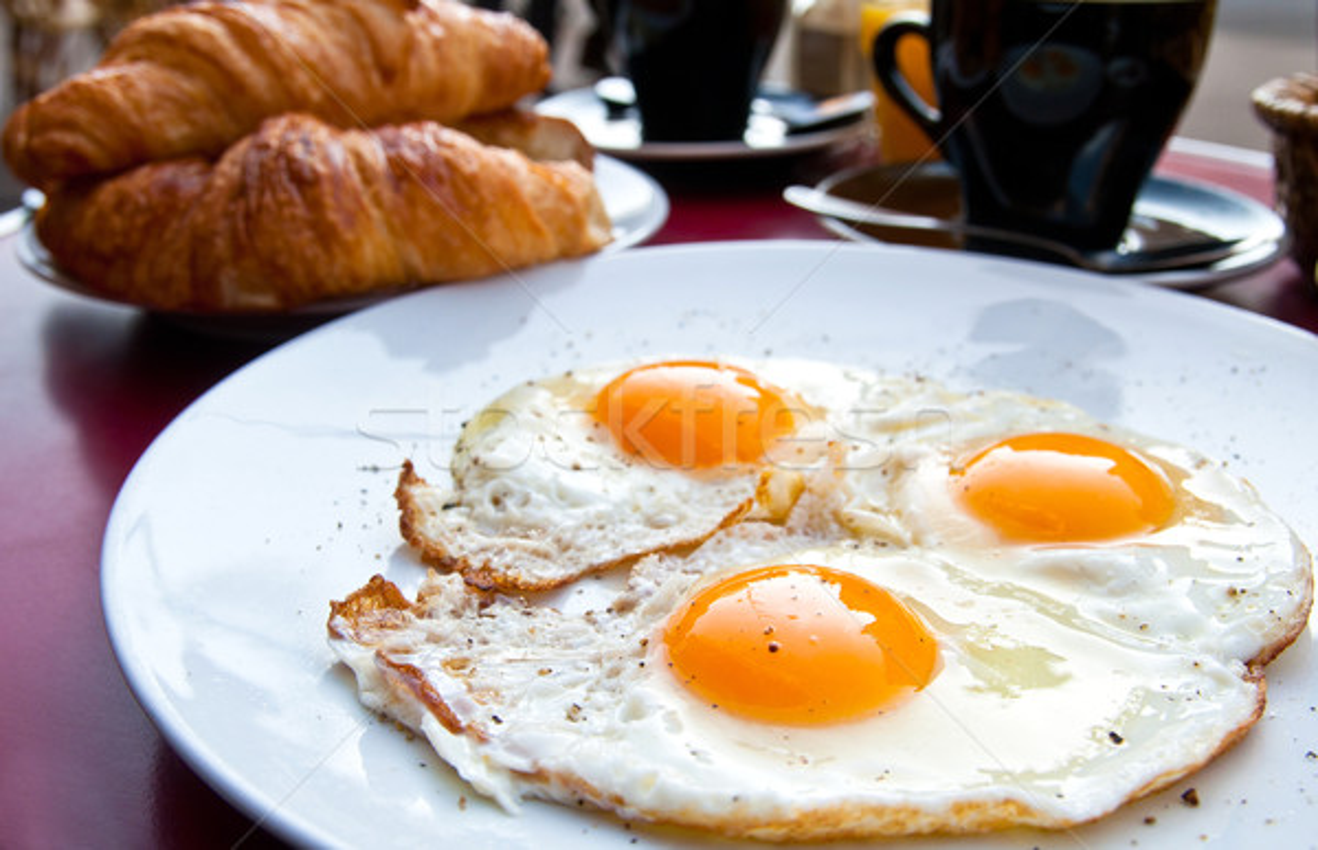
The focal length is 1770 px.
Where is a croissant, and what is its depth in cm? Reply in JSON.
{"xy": [317, 216], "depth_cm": 40.2}
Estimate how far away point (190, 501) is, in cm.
32.3
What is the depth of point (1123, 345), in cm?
38.4
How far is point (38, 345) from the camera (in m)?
0.417
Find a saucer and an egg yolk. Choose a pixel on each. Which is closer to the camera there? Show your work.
Saucer: pixel (1143, 233), depth ≈ 45.8 cm
Egg yolk: pixel (800, 646), depth ≈ 30.0 cm
Comparison: 30.0 < 45.8
Closer to the camera: egg yolk
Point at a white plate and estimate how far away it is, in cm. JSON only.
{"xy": [613, 187], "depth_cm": 47.8}
